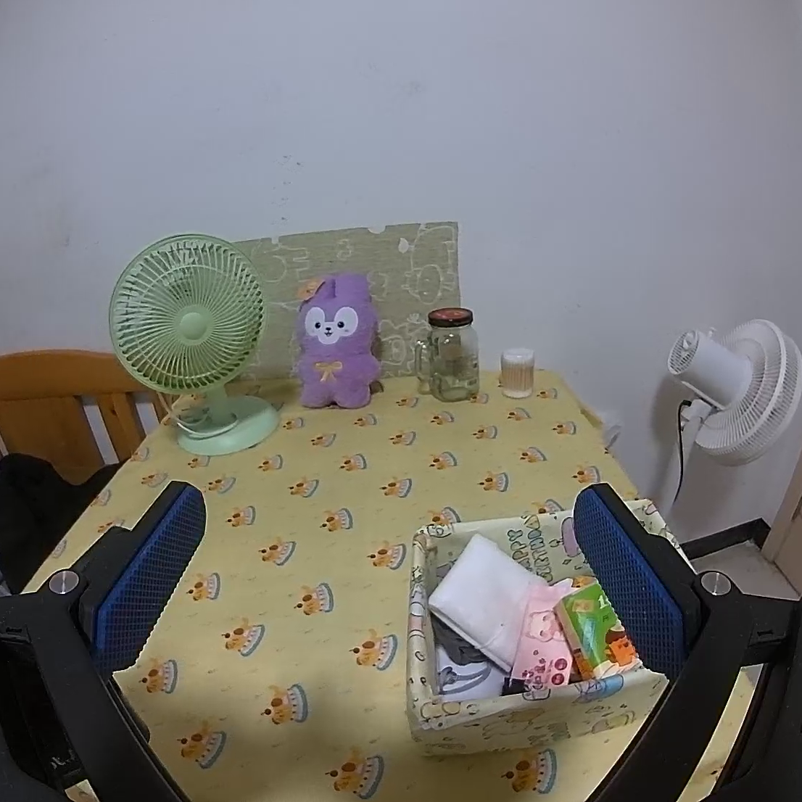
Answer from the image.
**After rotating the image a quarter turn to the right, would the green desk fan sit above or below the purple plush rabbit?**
Above.

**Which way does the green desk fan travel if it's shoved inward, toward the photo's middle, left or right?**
Right.

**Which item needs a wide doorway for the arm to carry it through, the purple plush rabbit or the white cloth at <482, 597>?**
The purple plush rabbit.

